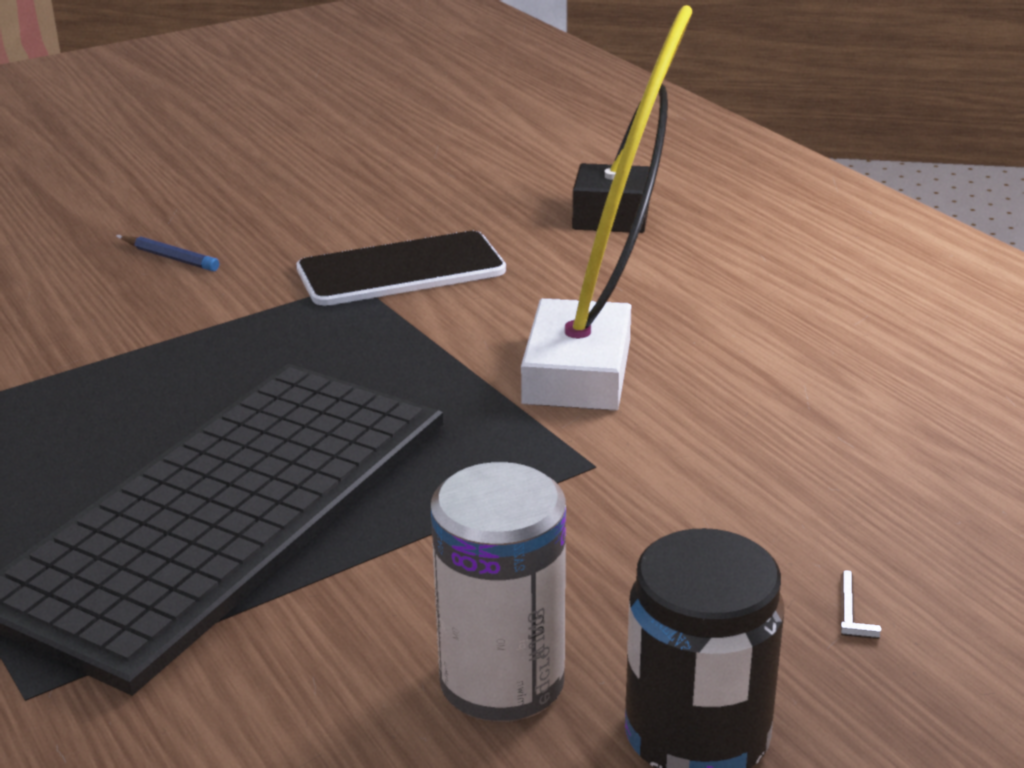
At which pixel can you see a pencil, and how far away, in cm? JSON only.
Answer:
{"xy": [173, 252], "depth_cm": 122.4}

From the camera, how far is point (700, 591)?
691mm

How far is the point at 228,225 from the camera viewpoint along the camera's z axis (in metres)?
1.287

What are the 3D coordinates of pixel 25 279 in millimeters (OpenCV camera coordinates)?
(-391, -84, 1205)

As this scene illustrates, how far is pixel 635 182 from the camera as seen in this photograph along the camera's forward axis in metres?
1.257

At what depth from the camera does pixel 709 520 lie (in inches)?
36.06

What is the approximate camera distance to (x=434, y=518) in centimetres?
72.4

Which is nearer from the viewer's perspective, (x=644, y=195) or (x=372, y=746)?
(x=372, y=746)

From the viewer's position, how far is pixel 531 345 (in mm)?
1035

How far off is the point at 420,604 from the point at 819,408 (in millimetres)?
332

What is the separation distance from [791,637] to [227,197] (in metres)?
0.723

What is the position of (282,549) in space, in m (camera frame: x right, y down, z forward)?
(-0.134, 0.097, 0.875)

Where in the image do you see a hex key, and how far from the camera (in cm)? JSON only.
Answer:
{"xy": [849, 612], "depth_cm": 83.1}

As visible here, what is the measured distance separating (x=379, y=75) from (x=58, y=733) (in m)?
0.983

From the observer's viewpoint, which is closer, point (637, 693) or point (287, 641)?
point (637, 693)

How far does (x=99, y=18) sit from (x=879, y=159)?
6.573 ft

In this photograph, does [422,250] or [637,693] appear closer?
[637,693]

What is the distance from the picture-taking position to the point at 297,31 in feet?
5.691

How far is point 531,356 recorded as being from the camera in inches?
40.25
